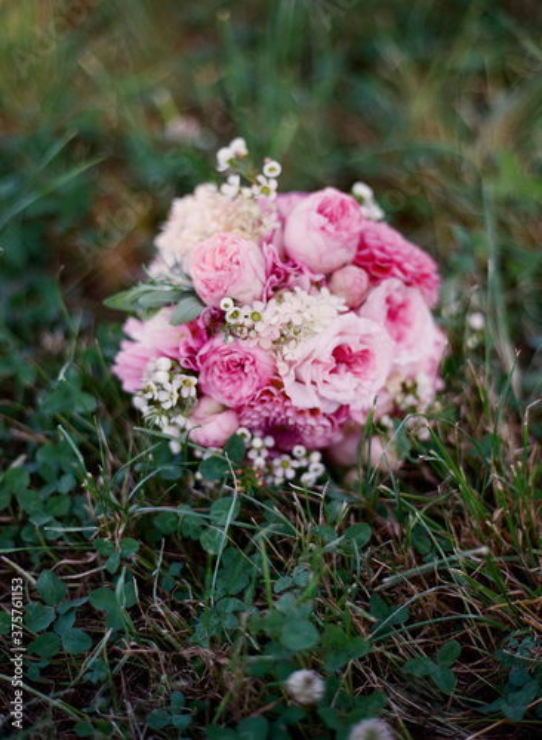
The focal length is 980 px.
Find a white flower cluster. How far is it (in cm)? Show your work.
Pixel: (295, 320)
Edge pixels: (258, 342), (338, 296)
Size in pixels = sqrt((338 - 258)^2 + (342 - 296)^2) = 92 px
Actual size ≈ 6.2 cm
Depth = focal length * actual size / size in pixels = 980 * 6.2 / 92 = 66.0 cm
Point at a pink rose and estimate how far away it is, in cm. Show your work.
Pixel: (341, 366)
Edge pixels: (292, 400), (387, 333)
Size in pixels = sqrt((387 - 292)^2 + (400 - 333)^2) = 116 px
Actual size ≈ 7.8 cm
Depth = focal length * actual size / size in pixels = 980 * 7.8 / 116 = 65.9 cm
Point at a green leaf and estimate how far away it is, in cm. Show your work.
Pixel: (144, 298)
Edge pixels: (104, 302), (181, 293)
Size in pixels = sqrt((181 - 104)^2 + (302 - 293)^2) = 78 px
Actual size ≈ 5.4 cm
Depth = focal length * actual size / size in pixels = 980 * 5.4 / 78 = 67.8 cm
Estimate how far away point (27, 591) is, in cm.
69.1
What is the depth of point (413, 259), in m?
0.72
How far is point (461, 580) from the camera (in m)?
0.66
